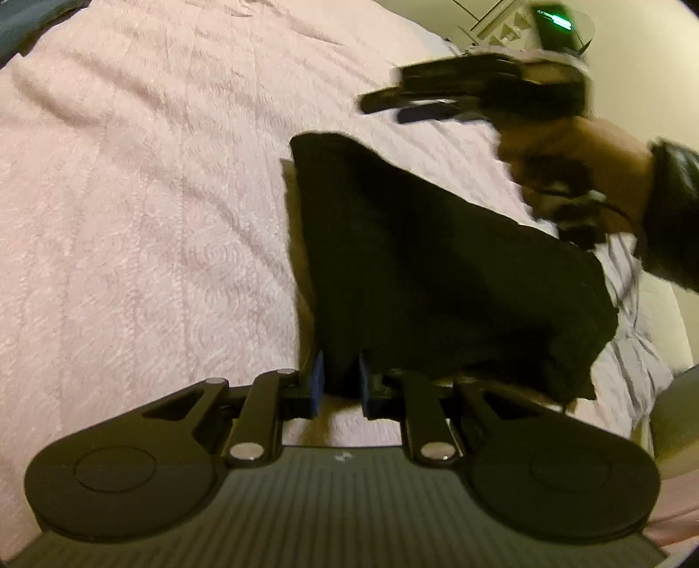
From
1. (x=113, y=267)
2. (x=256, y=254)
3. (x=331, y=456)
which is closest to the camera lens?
(x=331, y=456)

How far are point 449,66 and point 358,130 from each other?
139 millimetres

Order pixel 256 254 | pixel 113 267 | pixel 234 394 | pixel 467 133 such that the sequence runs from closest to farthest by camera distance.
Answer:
1. pixel 234 394
2. pixel 113 267
3. pixel 256 254
4. pixel 467 133

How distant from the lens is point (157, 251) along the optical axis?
0.161 metres

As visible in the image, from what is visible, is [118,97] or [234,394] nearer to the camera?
[234,394]

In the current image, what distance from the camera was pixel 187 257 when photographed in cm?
17.0

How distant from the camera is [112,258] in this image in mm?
144

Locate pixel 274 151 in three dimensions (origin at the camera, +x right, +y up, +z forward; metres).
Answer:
(-0.058, 0.105, 0.236)

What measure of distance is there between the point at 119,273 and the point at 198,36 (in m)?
0.260

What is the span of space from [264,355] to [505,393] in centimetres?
13.3

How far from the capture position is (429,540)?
39 millimetres

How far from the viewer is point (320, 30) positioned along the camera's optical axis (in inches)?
13.77

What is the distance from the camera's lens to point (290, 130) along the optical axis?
25.4 cm

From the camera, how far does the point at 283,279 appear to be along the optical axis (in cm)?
20.2

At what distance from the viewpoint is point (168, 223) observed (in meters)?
0.171

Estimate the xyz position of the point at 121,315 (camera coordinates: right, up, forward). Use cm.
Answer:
(-11.7, -1.6, 13.8)

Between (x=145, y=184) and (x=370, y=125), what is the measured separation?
0.786 ft

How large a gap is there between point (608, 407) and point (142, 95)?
792 millimetres

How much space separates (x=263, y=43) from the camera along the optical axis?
27.5cm

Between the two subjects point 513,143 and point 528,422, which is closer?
point 528,422

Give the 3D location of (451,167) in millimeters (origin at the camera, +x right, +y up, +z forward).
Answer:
(134, 150, 381)

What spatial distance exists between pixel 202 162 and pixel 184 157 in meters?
0.015

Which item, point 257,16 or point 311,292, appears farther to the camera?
point 257,16
